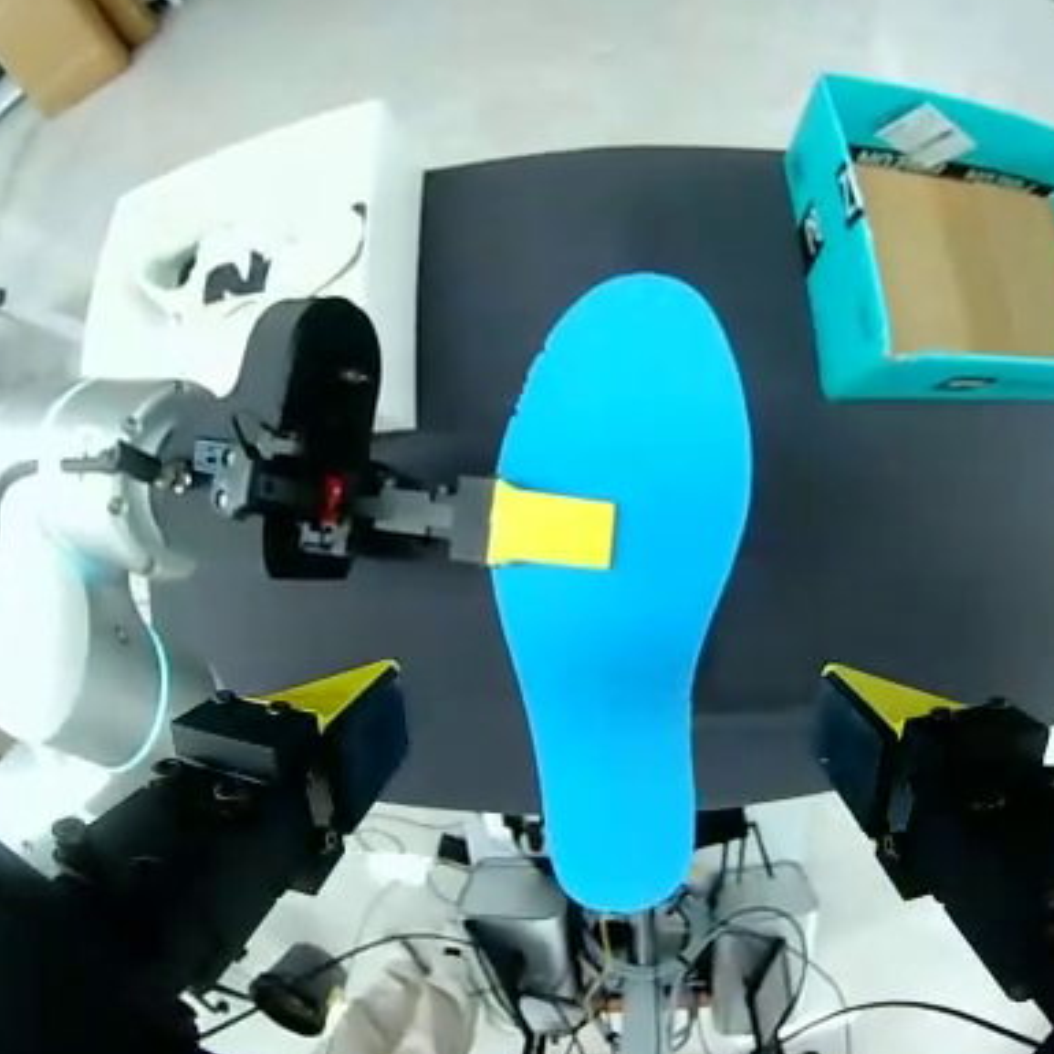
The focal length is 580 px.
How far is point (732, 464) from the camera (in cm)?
19.6
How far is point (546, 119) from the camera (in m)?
1.421
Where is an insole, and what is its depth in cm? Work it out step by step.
Location: (631, 420)
Edges: (494, 580), (717, 600)
Apparent span = sqrt((717 - 494)^2 + (600 - 580)^2) = 224 px
Real span ≈ 7.7 cm
Depth = focal length * real span / apparent span = 580 * 7.7 / 224 = 19.9 cm
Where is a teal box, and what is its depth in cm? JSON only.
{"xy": [1022, 154], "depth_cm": 47.7}
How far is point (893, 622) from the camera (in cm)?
52.8
